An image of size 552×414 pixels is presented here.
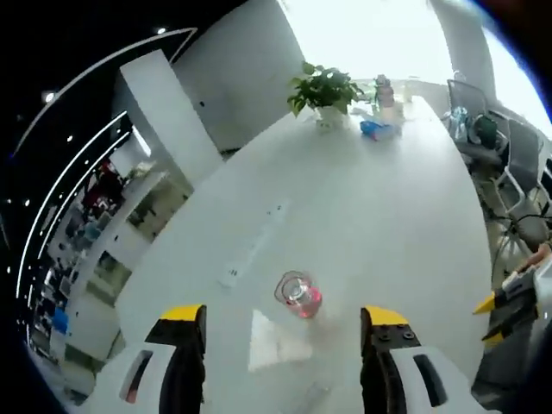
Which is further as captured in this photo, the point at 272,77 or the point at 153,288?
the point at 272,77

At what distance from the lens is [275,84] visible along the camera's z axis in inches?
73.78

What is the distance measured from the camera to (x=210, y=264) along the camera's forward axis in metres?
0.484

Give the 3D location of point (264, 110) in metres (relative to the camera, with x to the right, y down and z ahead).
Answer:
(-0.294, -1.652, 2.261)

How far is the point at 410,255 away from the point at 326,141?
0.620m

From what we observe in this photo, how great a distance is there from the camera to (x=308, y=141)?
80.0 centimetres

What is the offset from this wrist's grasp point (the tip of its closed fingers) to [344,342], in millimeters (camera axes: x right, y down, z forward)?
(104, 148, 125)

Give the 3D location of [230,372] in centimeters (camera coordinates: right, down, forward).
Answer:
(-10.7, 29.3, 26.3)

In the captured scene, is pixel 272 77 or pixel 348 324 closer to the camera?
pixel 348 324

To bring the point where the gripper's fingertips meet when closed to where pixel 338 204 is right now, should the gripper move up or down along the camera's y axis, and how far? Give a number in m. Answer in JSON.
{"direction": "up", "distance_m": 0.103}

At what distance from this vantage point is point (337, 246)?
1.261 ft

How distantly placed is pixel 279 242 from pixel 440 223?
1.320ft

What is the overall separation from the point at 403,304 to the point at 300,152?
686 mm

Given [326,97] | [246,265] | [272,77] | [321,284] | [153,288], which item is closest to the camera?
[321,284]

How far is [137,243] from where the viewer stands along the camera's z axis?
1.671 meters

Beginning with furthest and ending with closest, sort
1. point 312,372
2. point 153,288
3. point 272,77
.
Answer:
point 272,77
point 153,288
point 312,372

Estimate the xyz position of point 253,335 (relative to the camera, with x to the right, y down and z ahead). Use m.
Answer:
(-0.062, 0.220, 0.310)

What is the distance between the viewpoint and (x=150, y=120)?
1536 millimetres

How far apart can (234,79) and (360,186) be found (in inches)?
104.49

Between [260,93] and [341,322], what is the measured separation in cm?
270.9

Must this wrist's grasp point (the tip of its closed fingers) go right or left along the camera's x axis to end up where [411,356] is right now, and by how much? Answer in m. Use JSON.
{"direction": "right", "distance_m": 0.055}

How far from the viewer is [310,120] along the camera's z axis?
1.021 metres

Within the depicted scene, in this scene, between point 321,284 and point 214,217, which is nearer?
point 321,284

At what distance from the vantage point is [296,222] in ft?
1.558

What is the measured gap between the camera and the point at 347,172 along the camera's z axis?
53.8cm

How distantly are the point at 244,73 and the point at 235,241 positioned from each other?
2.566 metres

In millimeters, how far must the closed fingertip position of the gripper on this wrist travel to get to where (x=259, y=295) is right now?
270
